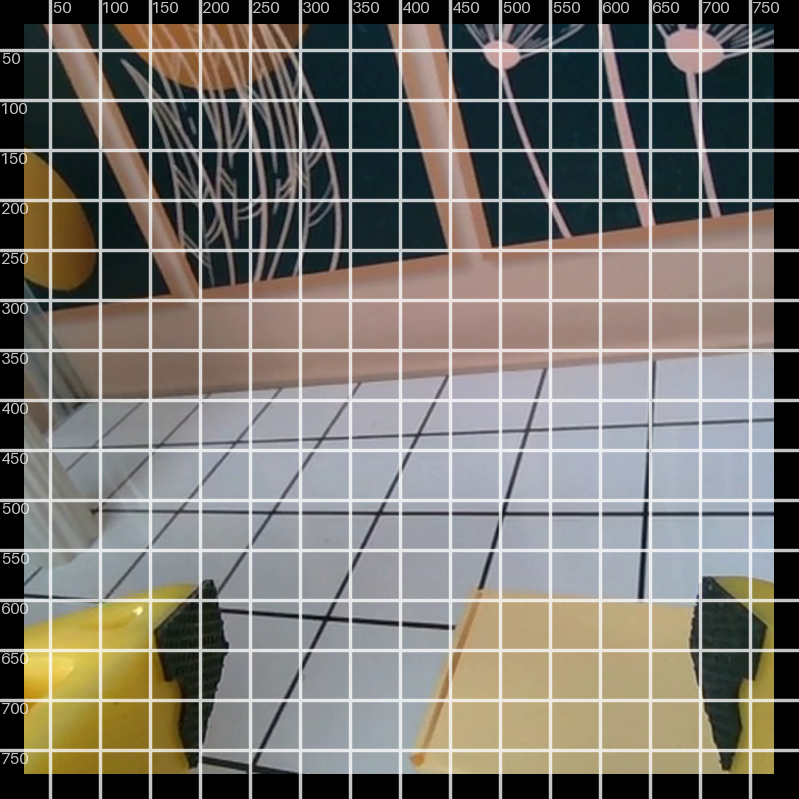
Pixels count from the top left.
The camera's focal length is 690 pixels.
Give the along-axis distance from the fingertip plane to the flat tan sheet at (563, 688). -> 0.15 metres
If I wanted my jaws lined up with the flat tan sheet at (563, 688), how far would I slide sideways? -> right by 0.05 metres
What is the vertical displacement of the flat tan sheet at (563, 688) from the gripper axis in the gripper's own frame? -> down by 0.20 metres
